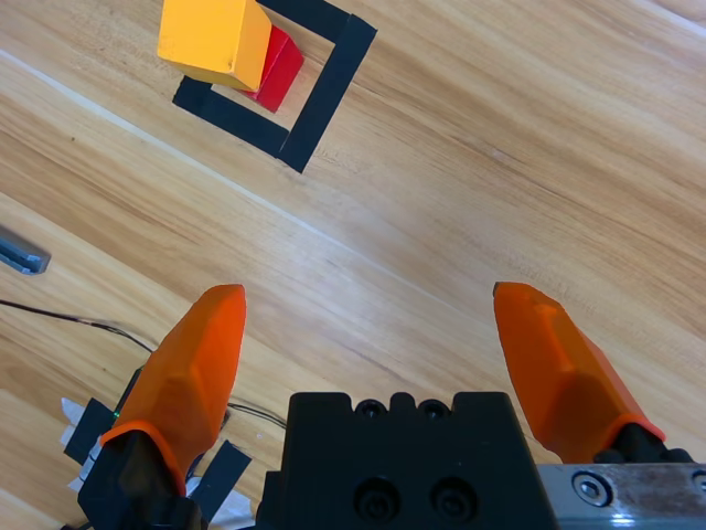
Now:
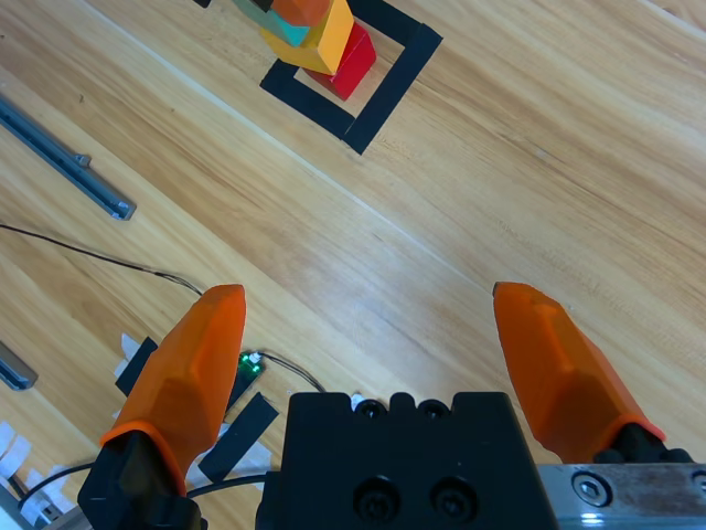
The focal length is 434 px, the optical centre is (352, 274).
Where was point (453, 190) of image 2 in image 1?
[408, 203]
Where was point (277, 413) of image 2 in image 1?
[250, 459]
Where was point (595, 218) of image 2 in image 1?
[560, 219]
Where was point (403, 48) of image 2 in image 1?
[333, 45]
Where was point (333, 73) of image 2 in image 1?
[255, 89]
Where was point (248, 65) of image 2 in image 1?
[155, 78]
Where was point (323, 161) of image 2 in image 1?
[260, 184]
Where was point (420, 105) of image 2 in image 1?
[361, 110]
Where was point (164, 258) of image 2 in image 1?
[95, 311]
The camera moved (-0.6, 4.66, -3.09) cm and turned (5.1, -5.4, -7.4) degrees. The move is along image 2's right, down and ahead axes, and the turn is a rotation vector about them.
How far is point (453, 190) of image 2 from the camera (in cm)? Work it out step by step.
Match in image 1: (408, 203)
Lens distortion: small
Without the rotation = (408, 203) rotated by (-5.1, 5.4, 7.4) degrees = (456, 252)
Shift in y = 252 − 190 = 62 px
Pixels from centre = 252 − 274 = -22 px
Depth = (focal length × move down − pixels from centre × move ahead) / shift = (434 × 4.66 − (-22) × (-3.09)) / 62 = (2022.44 − 67.98) / 62 = 1954.46 / 62 = 31.5 cm
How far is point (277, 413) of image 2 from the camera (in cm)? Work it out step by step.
Match in image 1: (250, 459)
Lens distortion: small
Without the rotation = (250, 459) rotated by (-5.1, 5.4, 7.4) degrees = (263, 489)
Shift in y = 489 − 413 = 76 px
Pixels from centre = 489 − 274 = 215 px
Depth = (focal length × move down − pixels from centre × move ahead) / shift = (434 × 4.66 − 215 × (-3.09)) / 76 = (2022.44 − (-664.35)) / 76 = 2686.79 / 76 = 35.4 cm
